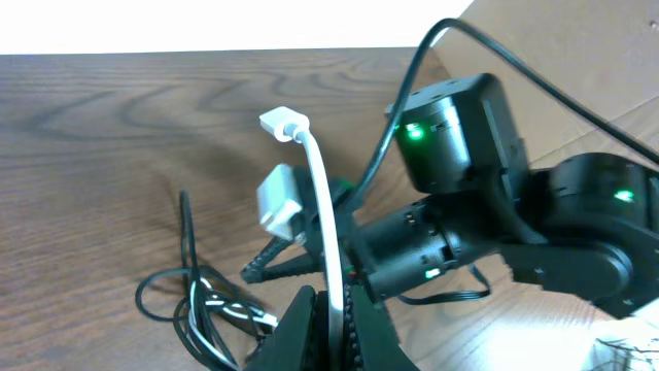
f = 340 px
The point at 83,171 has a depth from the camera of 38 cm.
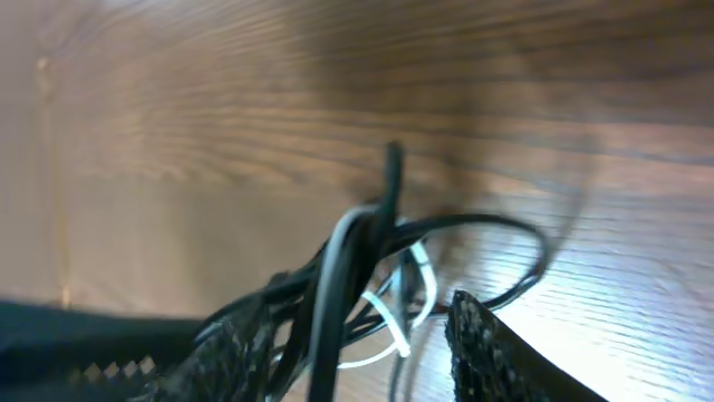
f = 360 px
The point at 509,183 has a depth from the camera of 19 cm.
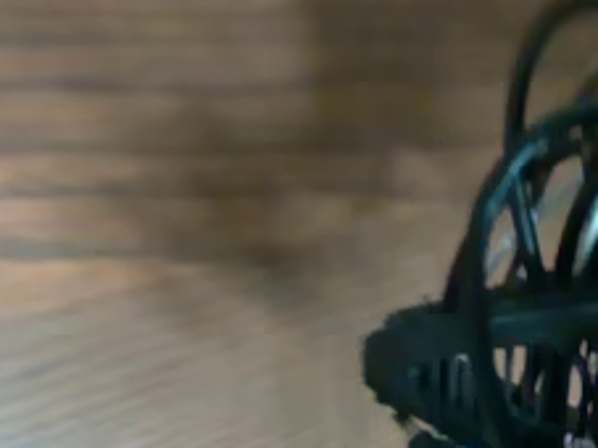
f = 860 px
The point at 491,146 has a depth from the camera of 35 cm.
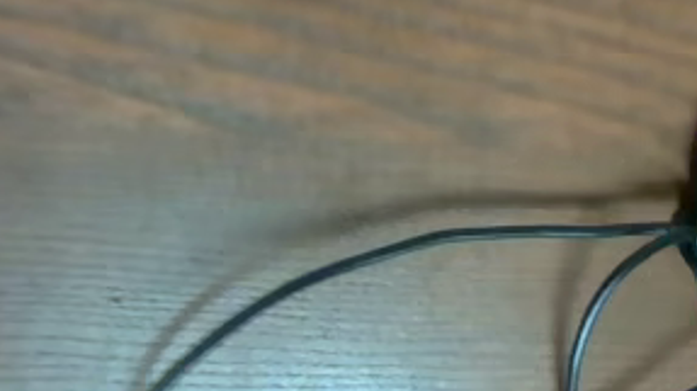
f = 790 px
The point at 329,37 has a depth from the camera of 28 cm.
